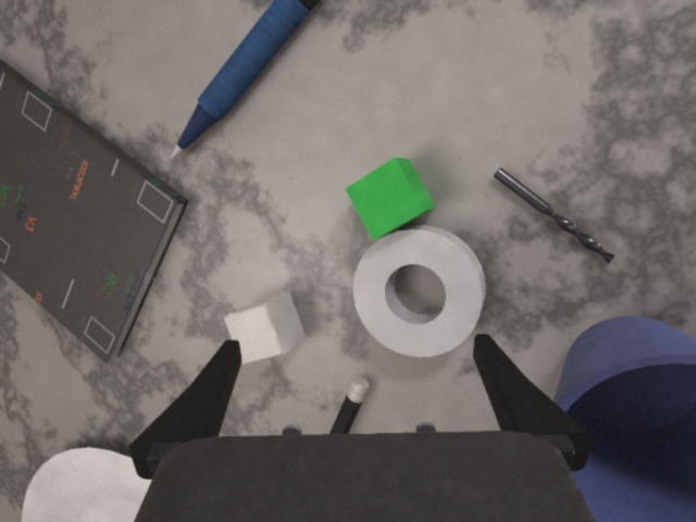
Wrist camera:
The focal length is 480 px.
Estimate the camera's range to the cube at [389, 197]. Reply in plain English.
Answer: It's roughly 22.9 centimeters from the lens.
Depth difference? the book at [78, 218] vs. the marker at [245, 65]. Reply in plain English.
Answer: Around 6.9 centimeters deeper.
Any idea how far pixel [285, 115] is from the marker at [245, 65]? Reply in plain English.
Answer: Somewhere around 3.4 centimeters.
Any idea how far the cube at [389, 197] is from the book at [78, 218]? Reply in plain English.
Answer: Close to 22.9 centimeters.
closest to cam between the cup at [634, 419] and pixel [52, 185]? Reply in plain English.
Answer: Looks like the cup at [634, 419].
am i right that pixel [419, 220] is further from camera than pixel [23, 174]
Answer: No.
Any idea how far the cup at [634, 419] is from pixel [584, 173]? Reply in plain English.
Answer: They're about 12.2 centimeters apart.
